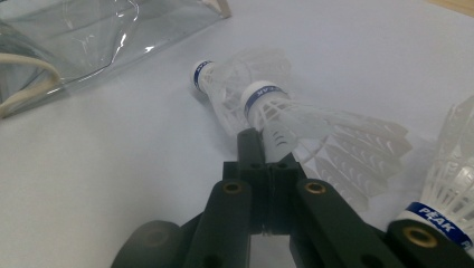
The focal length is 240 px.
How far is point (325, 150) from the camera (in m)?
0.120
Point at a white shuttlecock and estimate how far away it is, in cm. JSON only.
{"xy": [348, 146], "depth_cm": 12.0}
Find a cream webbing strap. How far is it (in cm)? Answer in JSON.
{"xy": [45, 87], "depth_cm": 21.4}
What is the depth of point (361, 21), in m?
0.232
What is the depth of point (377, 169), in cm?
11.8
